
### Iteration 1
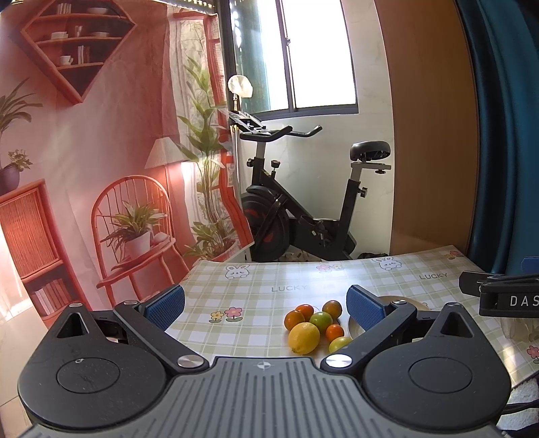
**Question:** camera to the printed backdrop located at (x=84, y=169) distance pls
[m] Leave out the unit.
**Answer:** 0.700


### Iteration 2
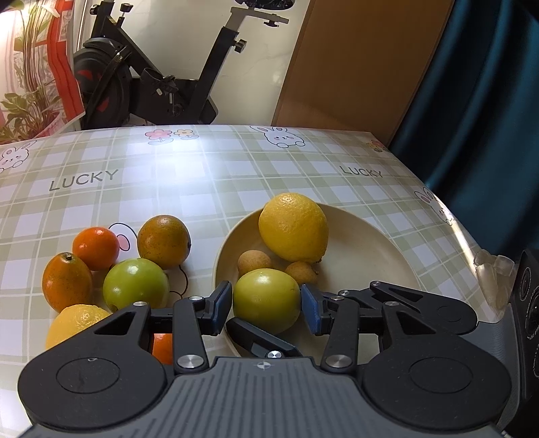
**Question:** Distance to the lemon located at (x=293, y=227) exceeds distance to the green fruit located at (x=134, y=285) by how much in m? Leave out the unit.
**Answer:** 0.052

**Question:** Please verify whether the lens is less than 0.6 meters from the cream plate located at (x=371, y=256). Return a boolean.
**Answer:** true

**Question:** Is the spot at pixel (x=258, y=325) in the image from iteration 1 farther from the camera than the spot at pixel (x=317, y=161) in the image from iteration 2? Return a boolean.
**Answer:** true

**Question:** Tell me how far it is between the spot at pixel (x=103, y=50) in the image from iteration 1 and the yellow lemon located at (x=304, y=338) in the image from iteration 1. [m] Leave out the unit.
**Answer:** 1.141

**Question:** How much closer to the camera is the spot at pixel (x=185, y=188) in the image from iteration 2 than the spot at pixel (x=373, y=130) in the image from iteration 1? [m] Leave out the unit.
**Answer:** 0.999

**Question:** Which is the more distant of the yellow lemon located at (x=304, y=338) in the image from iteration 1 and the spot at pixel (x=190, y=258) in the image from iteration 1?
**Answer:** spot at pixel (x=190, y=258) in the image from iteration 1

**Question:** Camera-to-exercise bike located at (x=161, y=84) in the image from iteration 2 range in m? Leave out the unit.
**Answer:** 0.660

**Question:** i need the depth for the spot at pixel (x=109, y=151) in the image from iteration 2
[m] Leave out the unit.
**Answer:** 0.280

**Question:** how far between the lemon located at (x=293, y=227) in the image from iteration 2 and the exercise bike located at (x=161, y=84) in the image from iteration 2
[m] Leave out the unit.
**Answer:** 0.742

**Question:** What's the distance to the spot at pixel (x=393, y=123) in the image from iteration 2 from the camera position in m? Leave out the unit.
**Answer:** 0.544

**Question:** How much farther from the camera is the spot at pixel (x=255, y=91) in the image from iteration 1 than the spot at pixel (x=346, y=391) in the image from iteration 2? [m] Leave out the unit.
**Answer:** 1.675

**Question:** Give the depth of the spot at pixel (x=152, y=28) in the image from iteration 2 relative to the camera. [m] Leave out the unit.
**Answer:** 0.847

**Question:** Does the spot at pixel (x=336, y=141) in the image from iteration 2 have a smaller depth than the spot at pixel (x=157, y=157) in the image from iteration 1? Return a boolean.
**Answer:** true

